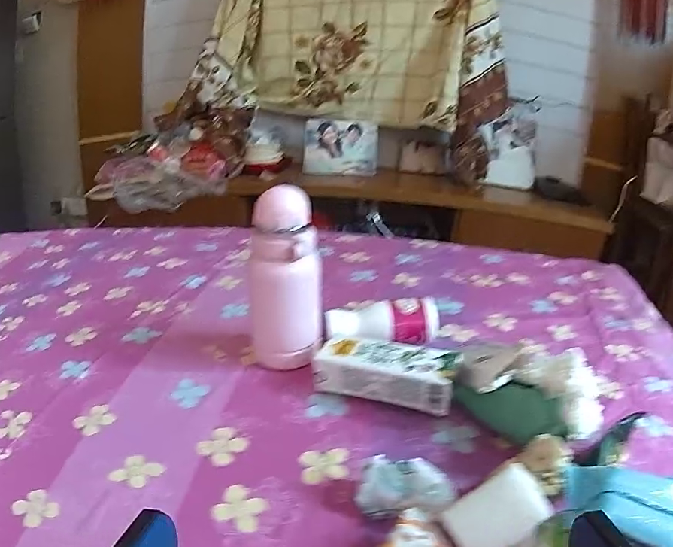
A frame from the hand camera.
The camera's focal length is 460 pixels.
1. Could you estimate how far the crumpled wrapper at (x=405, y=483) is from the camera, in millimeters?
270 mm
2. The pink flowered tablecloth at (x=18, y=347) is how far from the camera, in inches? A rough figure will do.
19 in
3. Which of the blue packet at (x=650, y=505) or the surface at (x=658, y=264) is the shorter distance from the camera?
the blue packet at (x=650, y=505)
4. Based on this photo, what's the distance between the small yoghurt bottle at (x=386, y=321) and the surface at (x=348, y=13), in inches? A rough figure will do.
54 in
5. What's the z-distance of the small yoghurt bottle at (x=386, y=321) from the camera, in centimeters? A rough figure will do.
46 cm
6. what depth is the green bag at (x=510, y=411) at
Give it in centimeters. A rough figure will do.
33 cm
